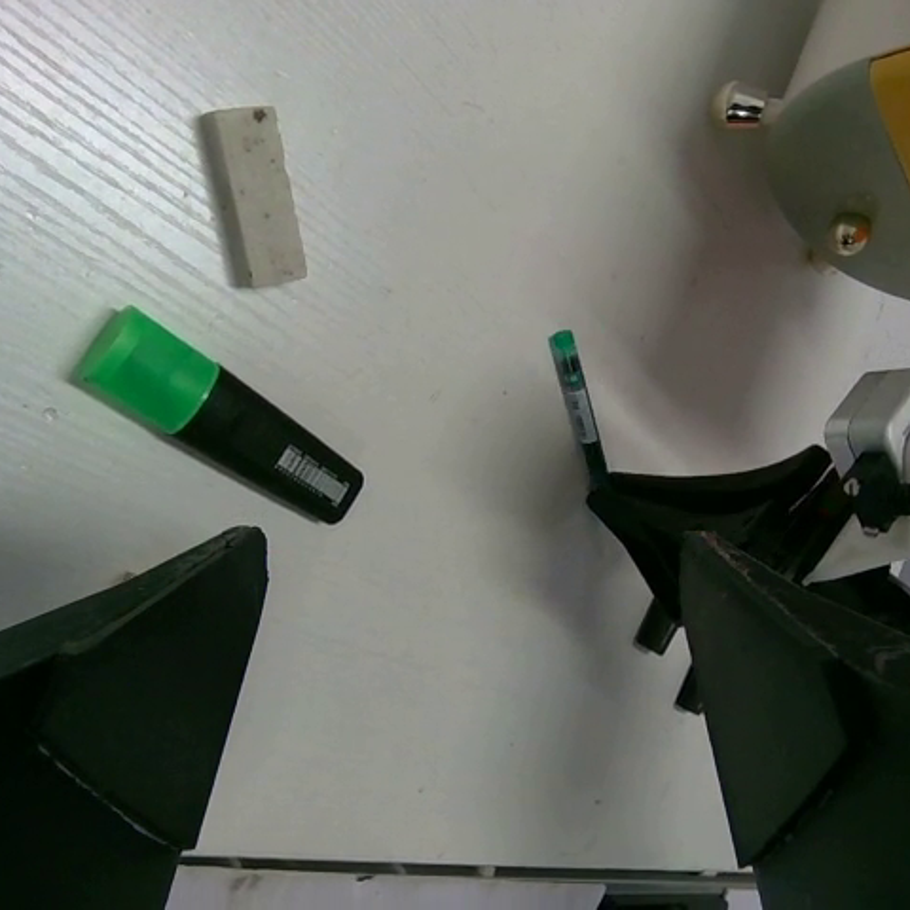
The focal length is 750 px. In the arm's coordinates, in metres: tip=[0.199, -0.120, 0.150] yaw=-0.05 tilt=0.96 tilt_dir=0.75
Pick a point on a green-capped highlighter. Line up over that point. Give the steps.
Green-capped highlighter: pixel (137, 364)
Spot straight below the gripper: (202, 441)
Error right in the image: about -0.017 m
Error up in the image: about 0.026 m
Image right, in the arm's axes = (cos(yaw), sin(yaw)) = (cos(-0.05), sin(-0.05)) = (0.999, -0.050)
Image up, in the arm's axes = (-sin(yaw), cos(yaw)) = (0.050, 0.999)
Move = error right * image right + error up * image up = -0.017 * (0.999, -0.050) + 0.026 * (0.050, 0.999) = (-0.016, 0.027) m
New position = tip + move = (0.199, -0.120) + (-0.016, 0.027) = (0.183, -0.093) m
Length of the move = sqrt((-0.016)^2 + 0.027^2) = 0.031 m
Lined up before moving (within 0.02 m)? 0.031 >= 0.02, so no
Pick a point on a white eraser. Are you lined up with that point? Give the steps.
White eraser: pixel (241, 141)
Spot straight below the gripper: (202, 441)
Error right in the image: about 0.022 m
Error up in the image: about 0.091 m
Image right, in the arm's axes = (cos(yaw), sin(yaw)) = (cos(-0.05), sin(-0.05)) = (0.999, -0.050)
Image up, in the arm's axes = (-sin(yaw), cos(yaw)) = (0.050, 0.999)
Move = error right * image right + error up * image up = 0.022 * (0.999, -0.050) + 0.091 * (0.050, 0.999) = (0.027, 0.090) m
New position = tip + move = (0.199, -0.120) + (0.027, 0.090) = (0.226, -0.030) m
Length of the move = sqrt(0.027^2 + 0.090^2) = 0.094 m
Lined up (within 0.02 m)? 0.094 >= 0.02, so no
